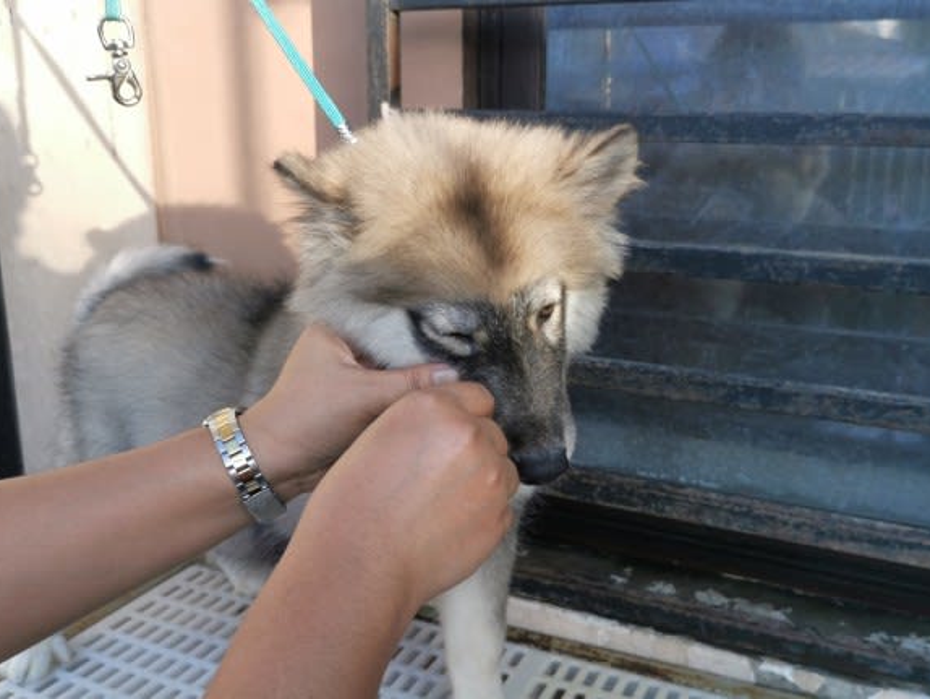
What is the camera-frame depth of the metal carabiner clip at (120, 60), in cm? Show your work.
Edges: (105, 16), (121, 106)
Real span across the view ≈ 6.7 cm
Apparent span = √((121 - 105)² + (106 - 16)²) = 91 px
Focal length ≈ 1100 px
Distance = focal length × real span / apparent span = 1100 × 6.7 / 91 = 81.0 cm
